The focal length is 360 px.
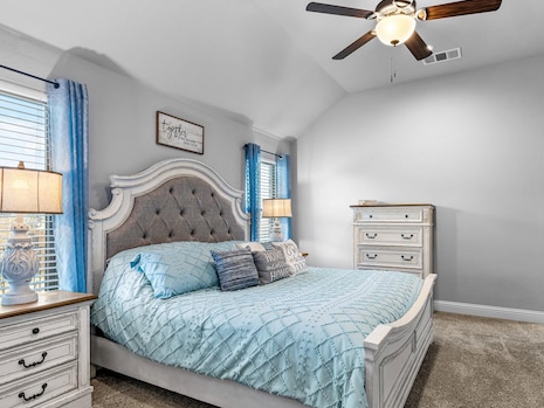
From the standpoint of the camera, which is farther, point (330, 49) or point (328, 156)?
point (328, 156)

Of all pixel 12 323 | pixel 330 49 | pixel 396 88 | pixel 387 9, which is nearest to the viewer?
pixel 12 323

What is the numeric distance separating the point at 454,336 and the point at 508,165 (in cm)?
199

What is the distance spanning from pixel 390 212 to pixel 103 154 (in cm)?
302

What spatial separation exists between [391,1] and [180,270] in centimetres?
217

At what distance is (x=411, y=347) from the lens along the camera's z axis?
7.08 ft

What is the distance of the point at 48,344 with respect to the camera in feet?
6.48

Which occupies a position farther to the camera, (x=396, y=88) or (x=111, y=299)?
(x=396, y=88)

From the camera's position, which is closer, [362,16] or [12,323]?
[12,323]

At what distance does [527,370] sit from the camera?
252 cm

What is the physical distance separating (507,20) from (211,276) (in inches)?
131

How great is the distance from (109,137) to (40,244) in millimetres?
946

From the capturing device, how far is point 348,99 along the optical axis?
16.0 ft

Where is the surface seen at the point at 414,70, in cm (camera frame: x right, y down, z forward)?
(166, -154, 411)

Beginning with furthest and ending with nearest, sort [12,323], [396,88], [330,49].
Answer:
[396,88]
[330,49]
[12,323]

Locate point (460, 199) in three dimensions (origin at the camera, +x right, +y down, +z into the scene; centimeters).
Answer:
(221, -5, 409)

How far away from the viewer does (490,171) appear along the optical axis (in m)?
3.94

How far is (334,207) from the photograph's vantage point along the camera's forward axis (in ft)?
16.3

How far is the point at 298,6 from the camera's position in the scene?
116 inches

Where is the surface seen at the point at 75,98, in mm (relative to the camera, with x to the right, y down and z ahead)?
(-1332, -713, 2522)

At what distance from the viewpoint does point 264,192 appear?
16.0ft

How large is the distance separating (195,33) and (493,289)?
398cm

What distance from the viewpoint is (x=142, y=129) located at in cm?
315
